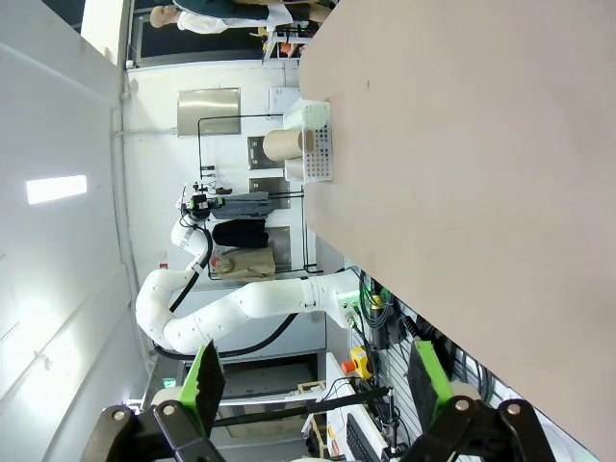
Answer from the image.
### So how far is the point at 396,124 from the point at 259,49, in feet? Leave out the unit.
13.2

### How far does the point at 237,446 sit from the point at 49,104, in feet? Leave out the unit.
11.0

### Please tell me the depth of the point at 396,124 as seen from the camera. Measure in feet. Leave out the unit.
1.6

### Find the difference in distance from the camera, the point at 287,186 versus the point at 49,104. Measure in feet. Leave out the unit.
7.0

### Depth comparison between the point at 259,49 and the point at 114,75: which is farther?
point at 259,49

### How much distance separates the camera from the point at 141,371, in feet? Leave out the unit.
12.0

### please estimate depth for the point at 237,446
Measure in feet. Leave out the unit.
9.4

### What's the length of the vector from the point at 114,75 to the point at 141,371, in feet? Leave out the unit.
11.3

